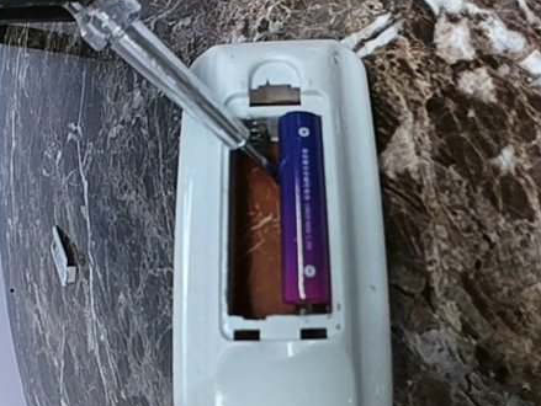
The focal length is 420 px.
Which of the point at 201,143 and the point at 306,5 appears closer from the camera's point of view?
the point at 201,143

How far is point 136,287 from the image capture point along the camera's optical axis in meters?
0.211

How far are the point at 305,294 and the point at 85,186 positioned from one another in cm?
22.2

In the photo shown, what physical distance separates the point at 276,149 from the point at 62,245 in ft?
0.817

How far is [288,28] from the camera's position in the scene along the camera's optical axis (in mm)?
137

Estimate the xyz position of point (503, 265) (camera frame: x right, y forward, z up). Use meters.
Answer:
(0.055, 0.089, -0.015)

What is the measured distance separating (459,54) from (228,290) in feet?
0.264

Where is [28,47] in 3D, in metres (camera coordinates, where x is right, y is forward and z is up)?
(-0.290, 0.428, 0.187)

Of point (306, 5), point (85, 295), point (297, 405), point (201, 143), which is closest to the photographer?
point (297, 405)

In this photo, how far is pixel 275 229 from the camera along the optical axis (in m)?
0.094

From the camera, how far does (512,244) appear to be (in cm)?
8.7

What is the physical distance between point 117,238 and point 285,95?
0.162 meters

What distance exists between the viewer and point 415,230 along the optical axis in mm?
106

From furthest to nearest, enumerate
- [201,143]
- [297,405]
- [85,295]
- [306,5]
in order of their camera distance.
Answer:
[85,295] > [306,5] > [201,143] > [297,405]

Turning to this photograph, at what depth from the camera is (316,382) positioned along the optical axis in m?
0.079

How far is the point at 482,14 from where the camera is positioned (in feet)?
0.297

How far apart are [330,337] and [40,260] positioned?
35.3cm

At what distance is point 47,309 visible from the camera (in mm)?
338

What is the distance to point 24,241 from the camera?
40.0cm

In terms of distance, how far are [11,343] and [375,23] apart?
0.622 meters

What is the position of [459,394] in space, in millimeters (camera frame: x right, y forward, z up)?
(49, 94, -50)

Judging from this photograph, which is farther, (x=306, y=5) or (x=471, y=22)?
(x=306, y=5)

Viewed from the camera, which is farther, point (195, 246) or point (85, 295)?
point (85, 295)
